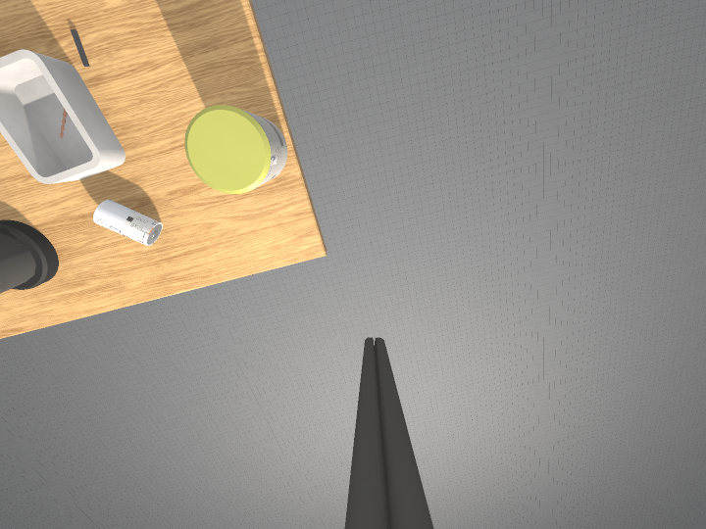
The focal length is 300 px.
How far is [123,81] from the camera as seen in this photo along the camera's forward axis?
329mm

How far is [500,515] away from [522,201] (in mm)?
2000

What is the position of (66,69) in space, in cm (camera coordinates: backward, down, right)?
(-30.9, -20.2, -29.7)

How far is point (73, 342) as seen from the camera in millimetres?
1249

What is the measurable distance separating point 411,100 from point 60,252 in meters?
0.98

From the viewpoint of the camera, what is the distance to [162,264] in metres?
0.41

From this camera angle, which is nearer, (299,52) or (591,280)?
(299,52)

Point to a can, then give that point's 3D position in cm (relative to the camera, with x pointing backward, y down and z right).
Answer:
(234, 149), at (-26.0, -10.0, -10.3)

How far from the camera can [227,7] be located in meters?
0.31

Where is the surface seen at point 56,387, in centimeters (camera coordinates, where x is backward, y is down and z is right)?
(-132.9, 54.8, -132.1)

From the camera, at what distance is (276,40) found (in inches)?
35.52

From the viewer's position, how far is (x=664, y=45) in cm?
96.5

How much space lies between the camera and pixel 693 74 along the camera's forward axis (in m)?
1.00

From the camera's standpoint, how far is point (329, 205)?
1096 mm

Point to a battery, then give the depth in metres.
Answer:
[127, 222], 0.355 metres

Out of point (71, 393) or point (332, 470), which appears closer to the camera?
point (71, 393)

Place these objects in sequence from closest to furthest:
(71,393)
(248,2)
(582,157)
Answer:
(248,2) < (582,157) < (71,393)

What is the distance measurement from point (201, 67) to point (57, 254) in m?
0.31

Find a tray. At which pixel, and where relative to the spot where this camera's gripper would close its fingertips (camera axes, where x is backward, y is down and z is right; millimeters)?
[43,119], offset (-222, -195, -355)

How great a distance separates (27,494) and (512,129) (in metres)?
2.87
